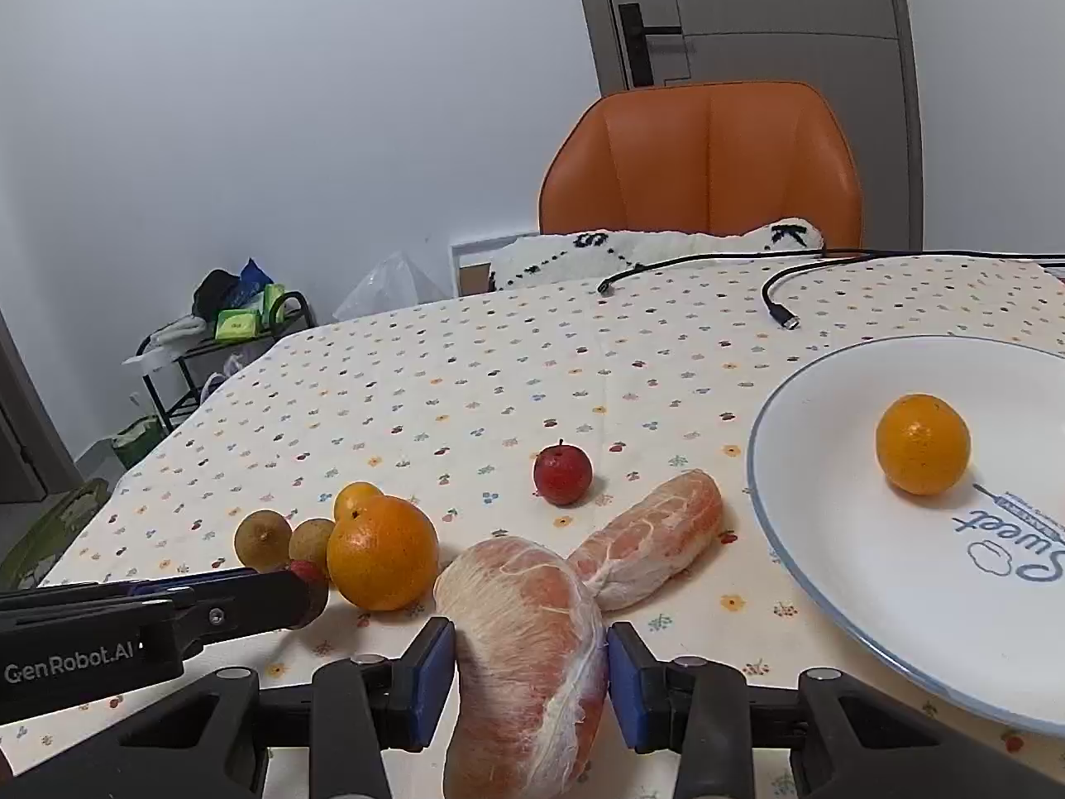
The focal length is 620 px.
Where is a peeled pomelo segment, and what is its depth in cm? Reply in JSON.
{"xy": [651, 541], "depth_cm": 19.8}
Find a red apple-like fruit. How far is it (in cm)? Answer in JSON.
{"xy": [564, 474], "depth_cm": 25.1}
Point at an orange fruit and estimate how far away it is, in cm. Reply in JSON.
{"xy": [922, 441], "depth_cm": 19.0}
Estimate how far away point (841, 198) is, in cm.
64.9
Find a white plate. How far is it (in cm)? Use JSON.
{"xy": [1037, 616], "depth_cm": 14.9}
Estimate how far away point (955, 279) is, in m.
0.379
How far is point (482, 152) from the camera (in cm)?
153.2
